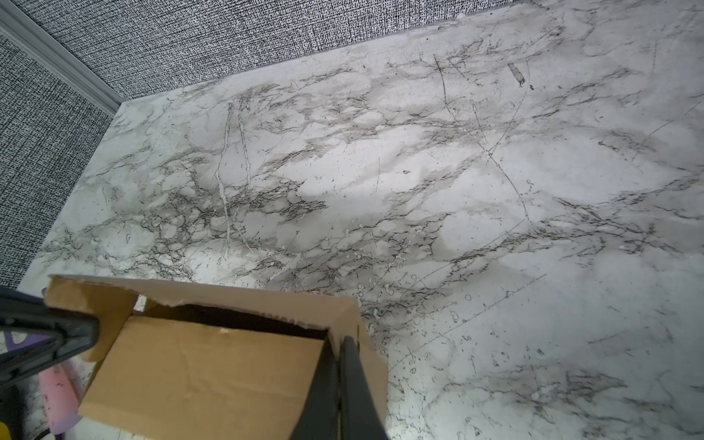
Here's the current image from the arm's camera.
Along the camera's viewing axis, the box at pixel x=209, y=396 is 12 centimeters out.
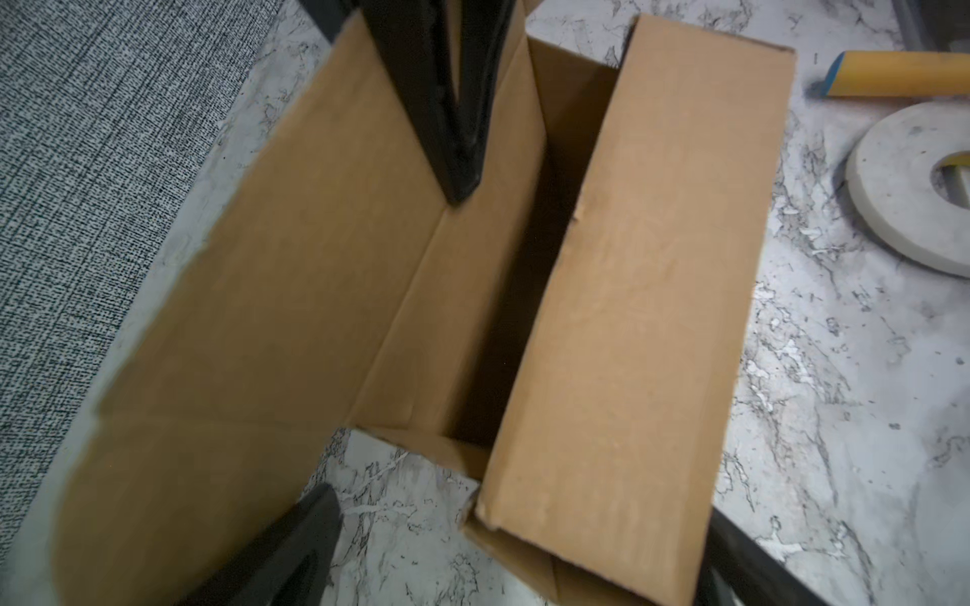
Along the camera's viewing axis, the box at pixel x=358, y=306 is 8 centimeters out.
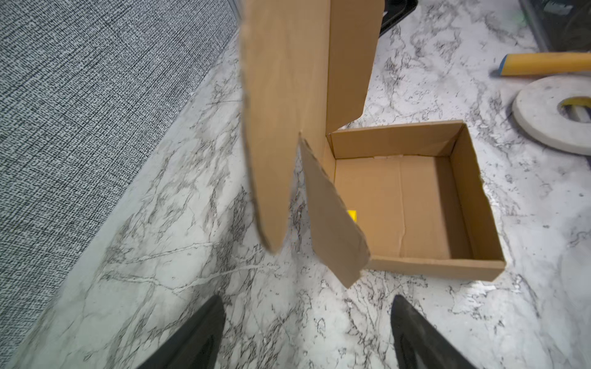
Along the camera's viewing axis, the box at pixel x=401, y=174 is 27 centimeters out.
